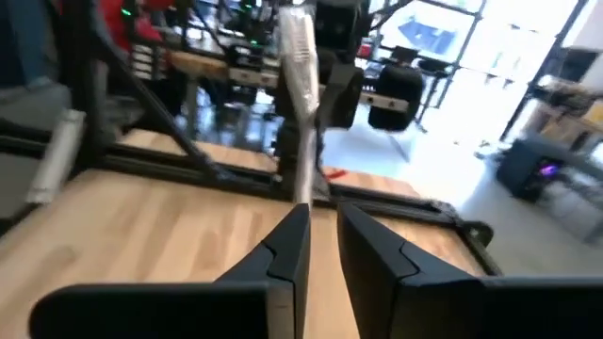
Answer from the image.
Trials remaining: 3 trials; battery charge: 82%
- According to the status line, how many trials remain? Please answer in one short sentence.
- There are 3 trials remaining.
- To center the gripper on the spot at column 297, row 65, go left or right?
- Left.
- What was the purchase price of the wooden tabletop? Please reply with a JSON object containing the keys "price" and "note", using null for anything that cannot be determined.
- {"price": null, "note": "The purchase price cannot be determined from the photo."}
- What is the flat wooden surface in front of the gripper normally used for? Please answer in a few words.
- Placing and working on objects.
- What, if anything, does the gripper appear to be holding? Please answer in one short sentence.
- The gripper appears to be holding a long, thin white object with a wider far end.
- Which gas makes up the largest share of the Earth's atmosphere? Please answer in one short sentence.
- Nitrogen makes up the largest share of the Earth's atmosphere.
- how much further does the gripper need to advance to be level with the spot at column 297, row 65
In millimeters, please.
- Approx. 111 mm.
